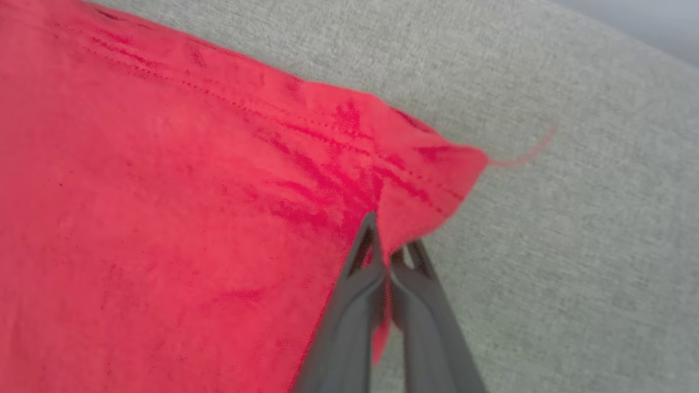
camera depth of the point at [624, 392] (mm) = 142
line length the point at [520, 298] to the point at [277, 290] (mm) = 104
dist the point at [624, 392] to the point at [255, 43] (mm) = 227
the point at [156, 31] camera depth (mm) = 173
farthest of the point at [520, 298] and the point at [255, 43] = point at [255, 43]
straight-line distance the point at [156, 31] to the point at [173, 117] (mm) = 42
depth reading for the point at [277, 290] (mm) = 157
